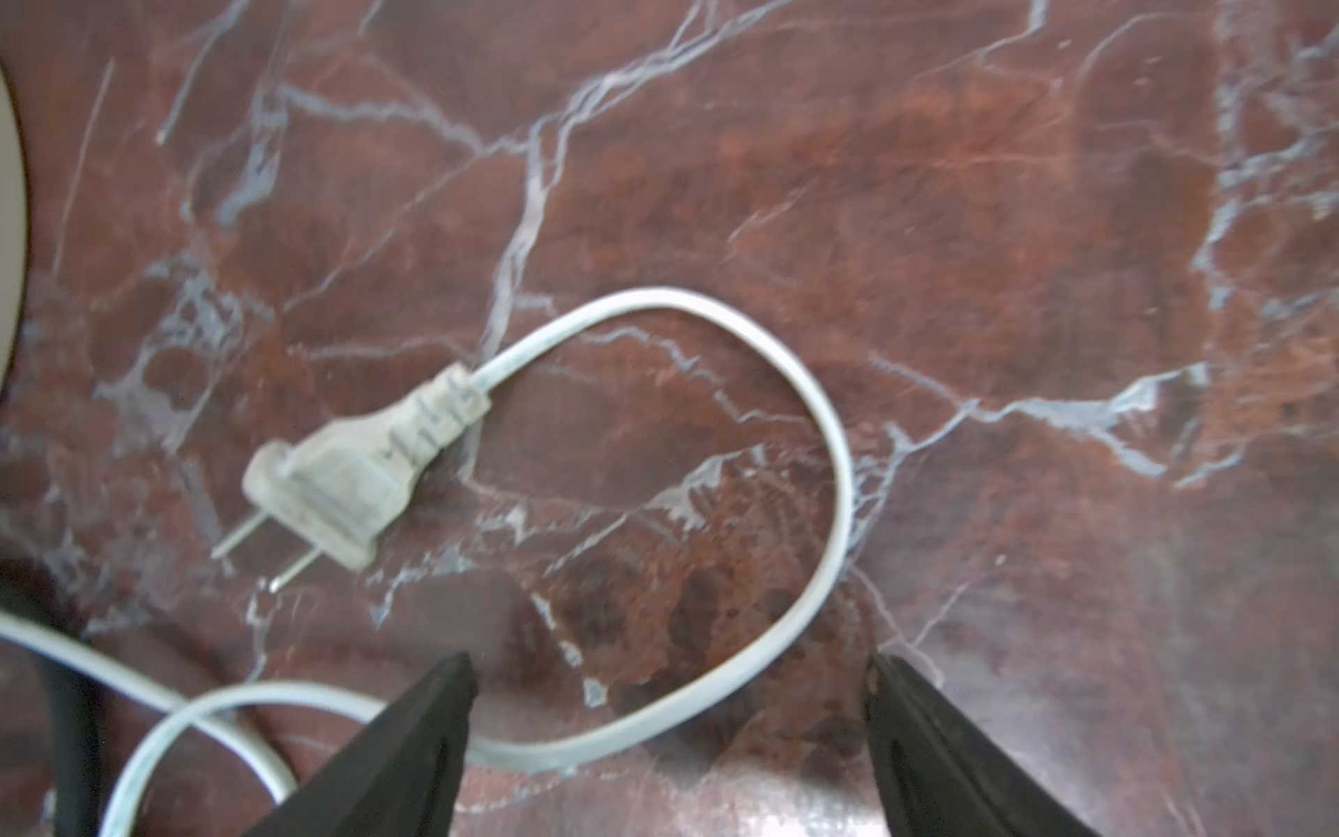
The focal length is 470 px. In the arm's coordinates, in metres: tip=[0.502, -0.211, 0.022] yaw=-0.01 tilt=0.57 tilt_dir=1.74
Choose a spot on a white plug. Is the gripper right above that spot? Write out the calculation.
White plug: at (332, 483)
Going straight down, the gripper lands at: (672, 662)
Gap right in the image ~ -0.068 m
Gap up in the image ~ 0.037 m
Image right, in the arm's axes = (cos(yaw), sin(yaw)) = (cos(-0.01), sin(-0.01)) = (1.000, -0.010)
Image up, in the arm's axes = (-sin(yaw), cos(yaw)) = (0.010, 1.000)
Move = gap right * image right + gap up * image up = -0.068 * (1.000, -0.010) + 0.037 * (0.010, 1.000) = (-0.068, 0.038) m
Target = tip + move = (0.502, -0.211) + (-0.068, 0.038) = (0.434, -0.173) m
Length of the move = sqrt((-0.068)**2 + 0.038**2) = 0.078 m
Lined up (within 0.02 m)? 0.078 >= 0.02, so no
